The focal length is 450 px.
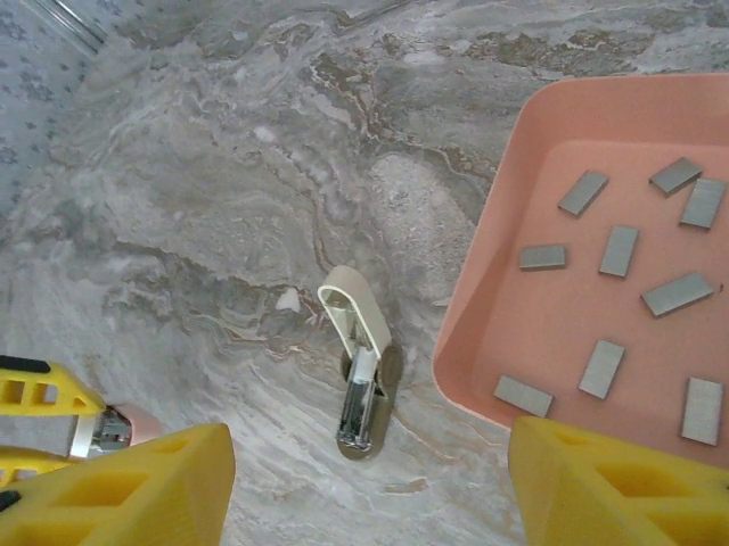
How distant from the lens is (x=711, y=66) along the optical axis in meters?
0.25

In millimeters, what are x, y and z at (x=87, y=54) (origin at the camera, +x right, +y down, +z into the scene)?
(-464, -366, 733)

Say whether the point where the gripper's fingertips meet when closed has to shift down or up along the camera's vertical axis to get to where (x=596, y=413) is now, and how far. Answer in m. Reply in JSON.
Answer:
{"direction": "down", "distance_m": 0.030}

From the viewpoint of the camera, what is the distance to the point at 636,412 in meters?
0.20

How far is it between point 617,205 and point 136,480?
251 millimetres

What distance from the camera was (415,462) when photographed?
238 millimetres

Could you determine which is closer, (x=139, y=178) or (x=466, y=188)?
(x=466, y=188)

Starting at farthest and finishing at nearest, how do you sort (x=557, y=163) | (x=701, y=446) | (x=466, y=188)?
(x=466, y=188) > (x=557, y=163) > (x=701, y=446)

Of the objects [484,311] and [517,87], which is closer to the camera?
[484,311]

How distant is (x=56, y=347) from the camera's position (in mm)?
434

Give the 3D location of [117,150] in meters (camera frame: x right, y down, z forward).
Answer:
(-0.301, -0.149, 0.535)

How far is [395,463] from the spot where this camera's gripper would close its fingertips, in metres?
0.17

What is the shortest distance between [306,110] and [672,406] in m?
0.34

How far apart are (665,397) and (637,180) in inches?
4.53

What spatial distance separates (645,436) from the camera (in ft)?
0.64

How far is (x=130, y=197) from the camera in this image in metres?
0.48

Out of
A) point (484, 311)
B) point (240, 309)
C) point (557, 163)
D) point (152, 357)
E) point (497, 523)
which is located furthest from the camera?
point (152, 357)

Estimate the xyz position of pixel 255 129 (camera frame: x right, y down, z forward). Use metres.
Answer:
(-0.105, -0.137, 0.421)

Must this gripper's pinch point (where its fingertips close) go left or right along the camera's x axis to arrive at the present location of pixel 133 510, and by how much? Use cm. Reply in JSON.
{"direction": "left", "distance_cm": 3.3}

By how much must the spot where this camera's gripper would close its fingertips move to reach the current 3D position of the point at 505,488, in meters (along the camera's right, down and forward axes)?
(0.066, 0.069, 0.120)

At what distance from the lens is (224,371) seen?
1.060 feet

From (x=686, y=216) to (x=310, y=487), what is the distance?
9.75 inches

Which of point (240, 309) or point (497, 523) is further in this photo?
point (240, 309)

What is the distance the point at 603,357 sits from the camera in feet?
0.69

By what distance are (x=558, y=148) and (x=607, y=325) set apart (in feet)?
0.37

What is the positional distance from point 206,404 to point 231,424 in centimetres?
3.0

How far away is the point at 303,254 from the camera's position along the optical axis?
0.33 m
